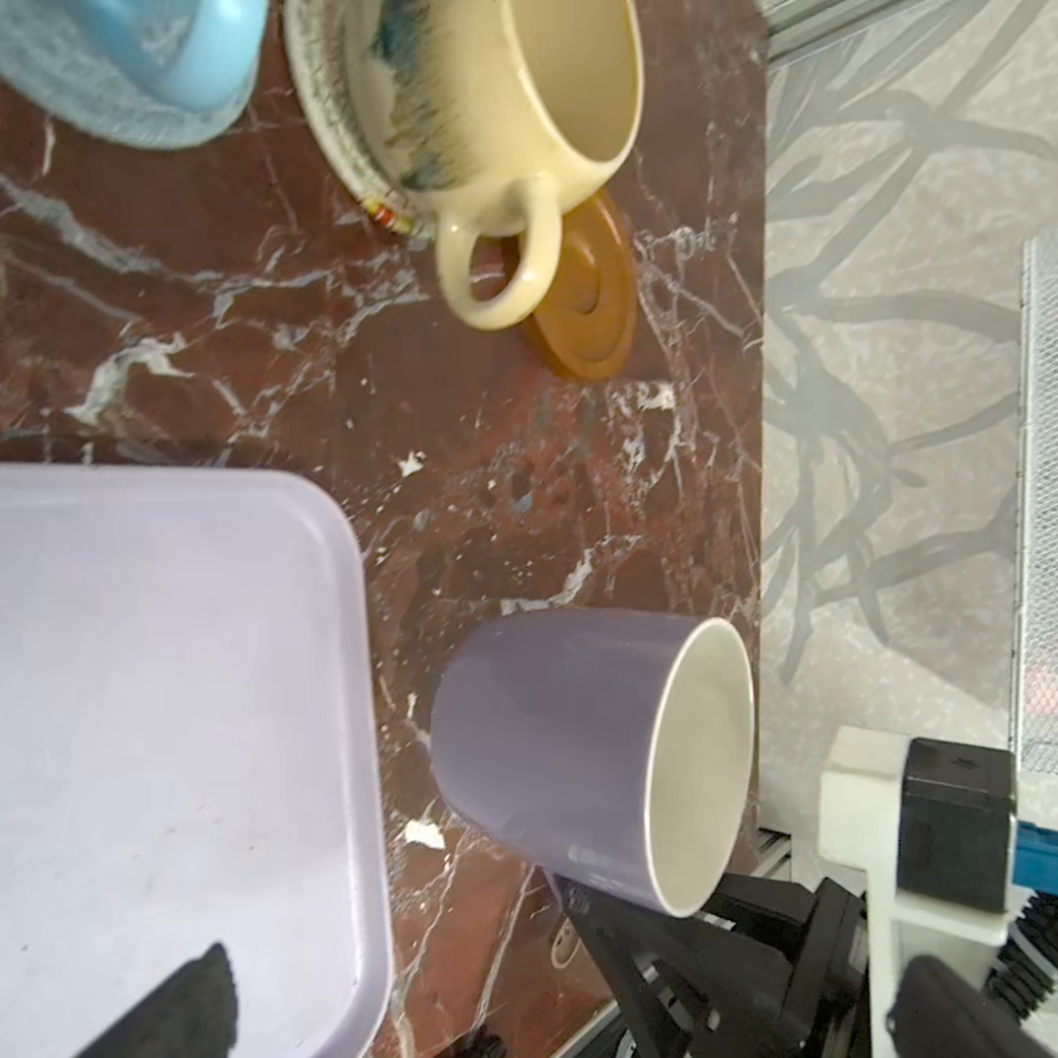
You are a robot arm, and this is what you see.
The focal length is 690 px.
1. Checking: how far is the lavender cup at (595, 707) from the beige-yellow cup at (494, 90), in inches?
7.3 inches.
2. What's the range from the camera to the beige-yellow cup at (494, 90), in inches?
8.7 inches.
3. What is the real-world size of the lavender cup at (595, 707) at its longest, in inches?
4.6 inches.
